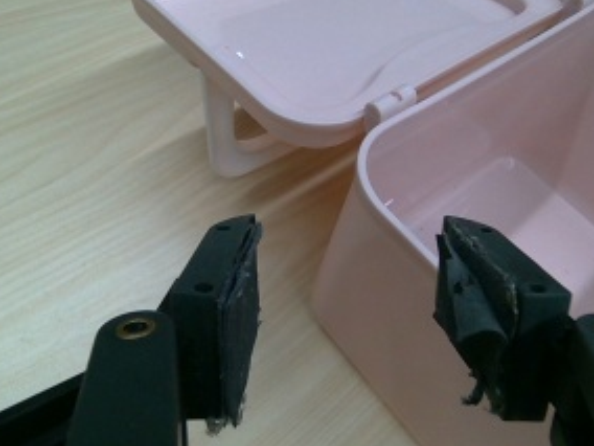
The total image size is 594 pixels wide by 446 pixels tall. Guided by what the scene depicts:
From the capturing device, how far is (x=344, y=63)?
221 millimetres

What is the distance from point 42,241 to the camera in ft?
0.834

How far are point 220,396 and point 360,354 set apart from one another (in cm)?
15.8

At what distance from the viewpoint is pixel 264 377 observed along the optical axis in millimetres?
234

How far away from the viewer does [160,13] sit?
20.5 centimetres

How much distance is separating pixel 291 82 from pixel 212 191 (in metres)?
0.103

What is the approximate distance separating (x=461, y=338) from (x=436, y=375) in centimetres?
10.2

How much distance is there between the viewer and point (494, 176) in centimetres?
32.6

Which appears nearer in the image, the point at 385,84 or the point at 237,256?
the point at 237,256

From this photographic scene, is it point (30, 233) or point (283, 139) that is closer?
point (283, 139)

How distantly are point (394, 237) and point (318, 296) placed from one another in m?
0.094

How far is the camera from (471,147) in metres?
0.271

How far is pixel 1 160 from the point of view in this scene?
0.277 metres

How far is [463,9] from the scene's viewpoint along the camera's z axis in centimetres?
26.4

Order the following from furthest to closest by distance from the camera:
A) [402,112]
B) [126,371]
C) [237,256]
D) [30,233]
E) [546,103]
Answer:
[546,103]
[30,233]
[402,112]
[237,256]
[126,371]

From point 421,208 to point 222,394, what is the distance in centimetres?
24.7

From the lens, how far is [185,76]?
33.4cm

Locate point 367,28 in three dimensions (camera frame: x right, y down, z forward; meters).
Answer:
(0.037, -0.103, 0.241)

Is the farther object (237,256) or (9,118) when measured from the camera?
(9,118)

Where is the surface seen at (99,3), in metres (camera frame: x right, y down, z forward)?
(-0.154, -0.172, 0.361)

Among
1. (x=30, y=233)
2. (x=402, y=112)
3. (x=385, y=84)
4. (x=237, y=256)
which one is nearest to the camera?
(x=237, y=256)

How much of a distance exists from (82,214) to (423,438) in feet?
0.724

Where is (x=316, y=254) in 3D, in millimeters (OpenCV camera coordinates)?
(12, 19, 274)
